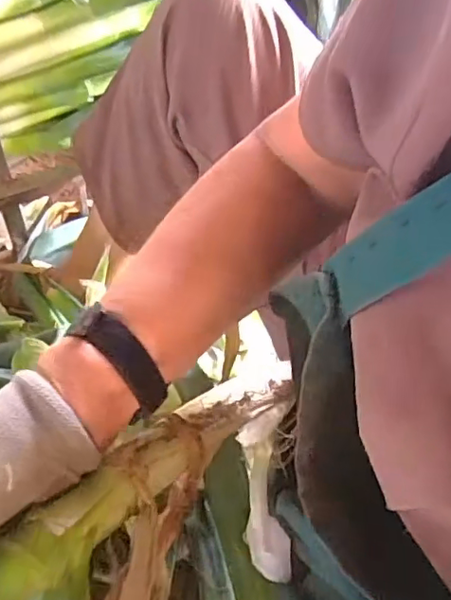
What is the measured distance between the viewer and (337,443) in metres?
0.258

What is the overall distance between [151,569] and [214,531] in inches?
11.46

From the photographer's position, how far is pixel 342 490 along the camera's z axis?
9.96 inches

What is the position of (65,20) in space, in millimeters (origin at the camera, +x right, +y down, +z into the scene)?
(-174, -302, 569)

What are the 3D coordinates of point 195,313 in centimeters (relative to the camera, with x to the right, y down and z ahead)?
(-1.9, 0.7, 32.4)

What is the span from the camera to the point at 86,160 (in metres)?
0.647

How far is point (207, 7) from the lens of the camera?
18.12 inches

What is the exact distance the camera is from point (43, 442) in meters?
0.263

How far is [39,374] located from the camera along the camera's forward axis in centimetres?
28.3

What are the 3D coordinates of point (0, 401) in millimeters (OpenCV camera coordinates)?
(-112, 49, 269)

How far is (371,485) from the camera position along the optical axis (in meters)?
0.253

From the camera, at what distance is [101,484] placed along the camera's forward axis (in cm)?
29.6

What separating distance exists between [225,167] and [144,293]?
0.345 feet

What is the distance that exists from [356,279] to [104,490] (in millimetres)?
168

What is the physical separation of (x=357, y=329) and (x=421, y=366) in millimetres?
29

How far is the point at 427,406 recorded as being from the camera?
23.3 centimetres

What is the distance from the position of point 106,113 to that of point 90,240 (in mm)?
159
